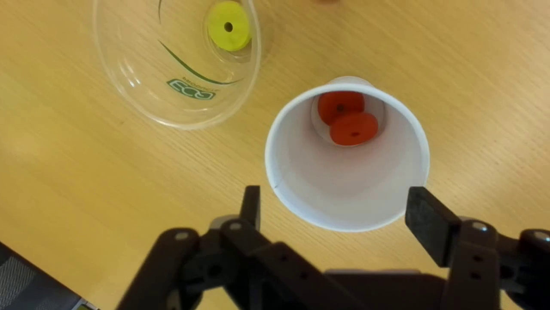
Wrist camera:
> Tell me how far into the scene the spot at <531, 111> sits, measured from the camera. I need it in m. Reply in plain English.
Approximately 0.241 m.
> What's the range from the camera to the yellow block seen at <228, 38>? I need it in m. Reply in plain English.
The camera is 0.256 m from the yellow block seen at <228, 38>.
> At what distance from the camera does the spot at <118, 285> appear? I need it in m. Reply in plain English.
Looks like 0.452 m.
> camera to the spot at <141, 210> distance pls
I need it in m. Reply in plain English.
About 0.377 m from the camera.
